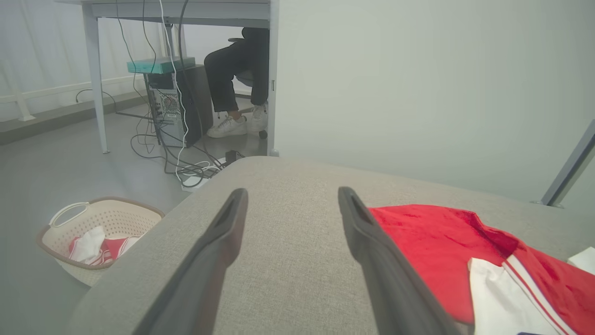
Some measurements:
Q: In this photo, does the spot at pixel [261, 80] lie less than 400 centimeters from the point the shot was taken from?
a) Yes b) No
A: a
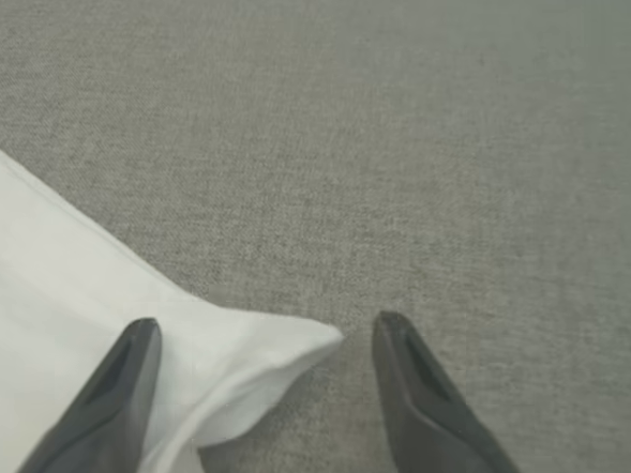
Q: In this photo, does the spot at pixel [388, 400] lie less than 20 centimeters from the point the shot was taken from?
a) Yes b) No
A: a
